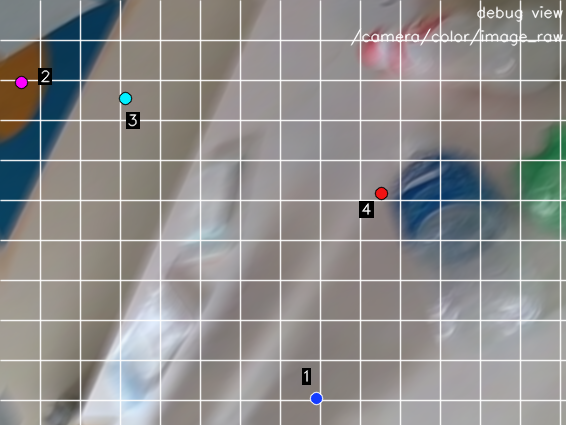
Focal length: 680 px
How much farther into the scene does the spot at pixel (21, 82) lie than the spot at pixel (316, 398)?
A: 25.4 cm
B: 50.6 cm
A
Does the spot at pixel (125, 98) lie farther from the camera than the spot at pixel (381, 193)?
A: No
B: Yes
B
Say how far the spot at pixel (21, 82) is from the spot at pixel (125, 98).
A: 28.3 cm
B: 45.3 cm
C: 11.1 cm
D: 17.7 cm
C
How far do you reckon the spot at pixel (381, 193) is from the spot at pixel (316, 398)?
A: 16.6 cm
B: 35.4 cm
A
